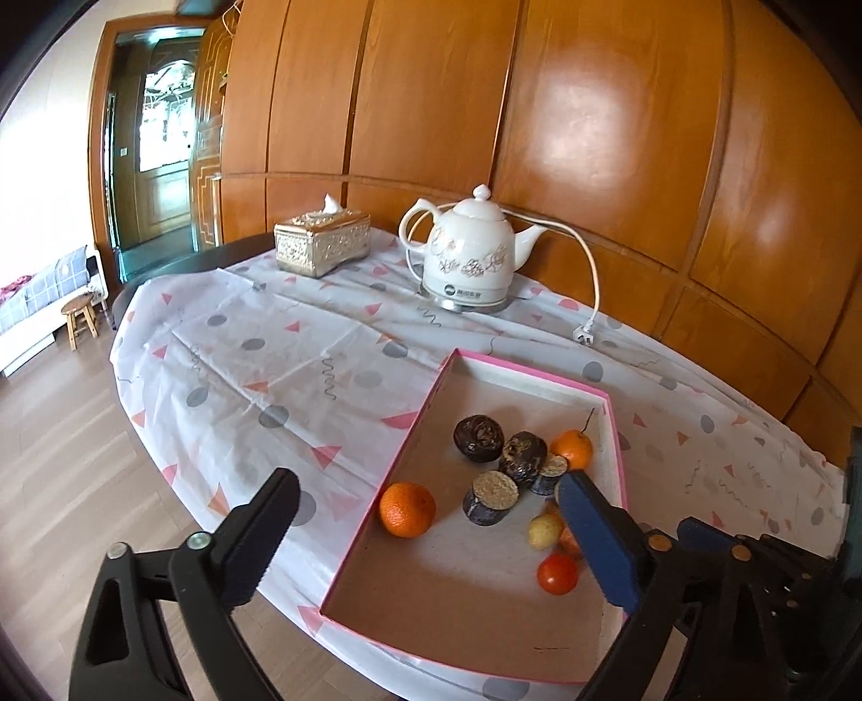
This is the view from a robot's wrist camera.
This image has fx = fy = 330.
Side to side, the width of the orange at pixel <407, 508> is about 3.6 cm.
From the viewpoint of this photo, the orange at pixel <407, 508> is 19.4 cm away.
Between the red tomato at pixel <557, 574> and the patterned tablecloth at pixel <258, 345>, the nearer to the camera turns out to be the red tomato.
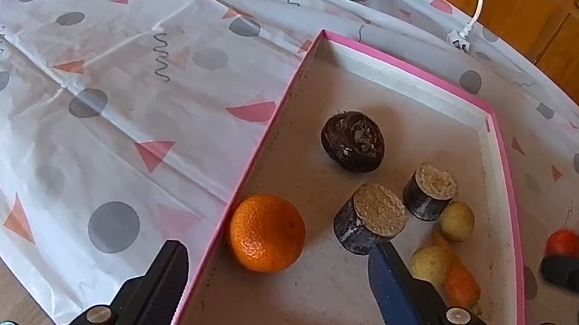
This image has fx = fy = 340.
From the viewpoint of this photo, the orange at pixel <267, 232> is 14.9 cm away.
